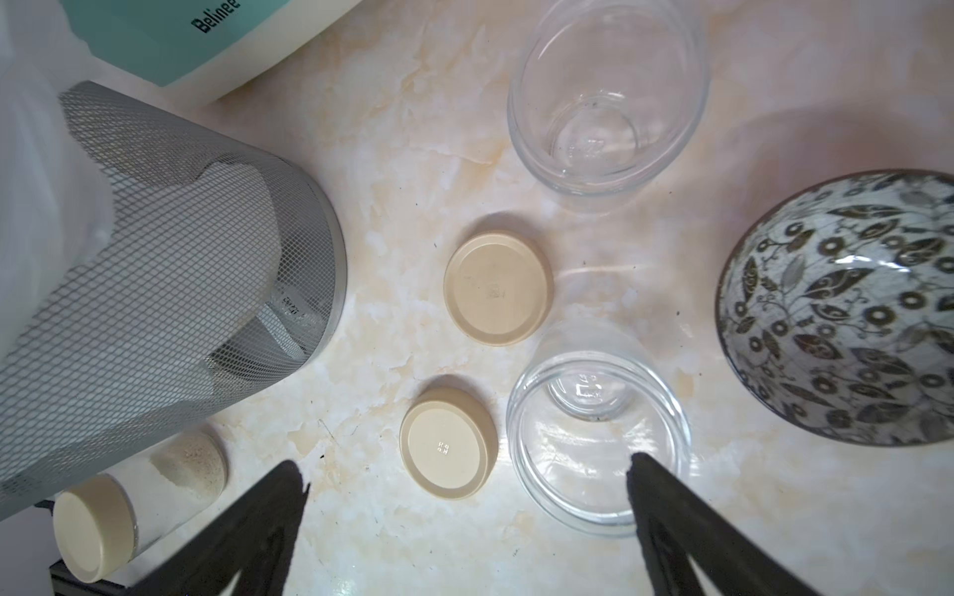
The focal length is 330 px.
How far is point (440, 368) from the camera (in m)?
0.294
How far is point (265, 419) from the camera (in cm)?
37.0
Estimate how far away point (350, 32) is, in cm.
29.6
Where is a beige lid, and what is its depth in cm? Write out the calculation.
Pixel: (498, 280)
Edges: (473, 338), (523, 238)
Size in the image = √((523 − 473)² + (338 − 238)²) = 112 px
Actual size ≈ 8.1 cm
Distance from the camera = focal length × actual size ÷ size in the image = 330 × 8.1 ÷ 112 = 23.9 cm
